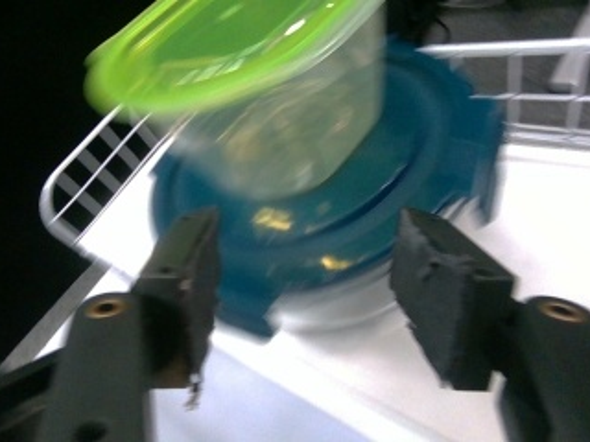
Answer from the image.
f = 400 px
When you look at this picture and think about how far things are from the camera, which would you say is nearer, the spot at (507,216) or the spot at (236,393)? Closer: the spot at (507,216)
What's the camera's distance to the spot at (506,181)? It's roughly 20.9 centimeters from the lens.
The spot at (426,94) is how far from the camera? 17.0 centimeters from the camera.
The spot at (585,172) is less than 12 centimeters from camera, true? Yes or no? no
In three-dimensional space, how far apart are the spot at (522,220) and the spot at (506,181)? Roughly 2.5 centimeters.
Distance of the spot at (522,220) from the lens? About 19.3 centimeters from the camera.
